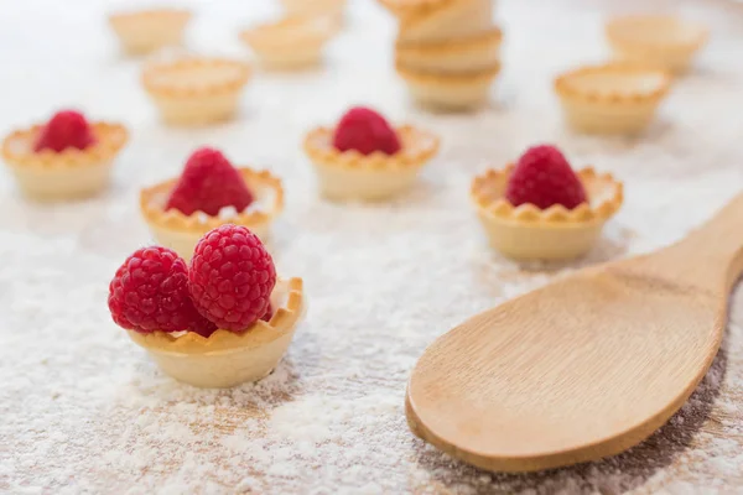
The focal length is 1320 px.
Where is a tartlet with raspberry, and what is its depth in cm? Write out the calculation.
Location: (209, 309)
Endpoints: (110, 295), (299, 319)
Apparent size = √((299 - 110)² + (319 - 295)²) = 191 px
Physical size ≈ 4.4 cm
Depth = focal length · physical size / apparent size = 1320 · 4.4 / 191 = 30.4 cm
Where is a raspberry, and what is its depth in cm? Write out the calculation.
Location: (155, 295)
Endpoints: (119, 267), (207, 335)
Apparent size = √((207 - 119)² + (335 - 267)²) = 111 px
Physical size ≈ 2.6 cm
Depth = focal length · physical size / apparent size = 1320 · 2.6 / 111 = 30.9 cm
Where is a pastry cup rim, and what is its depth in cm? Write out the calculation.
Location: (232, 338)
Endpoints: (135, 343), (304, 309)
Apparent size = √((304 - 135)² + (343 - 309)²) = 172 px
Physical size ≈ 4.0 cm
Depth = focal length · physical size / apparent size = 1320 · 4.0 / 172 = 30.7 cm
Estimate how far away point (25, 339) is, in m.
0.345
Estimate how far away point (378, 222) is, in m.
0.408
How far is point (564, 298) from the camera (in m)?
0.327
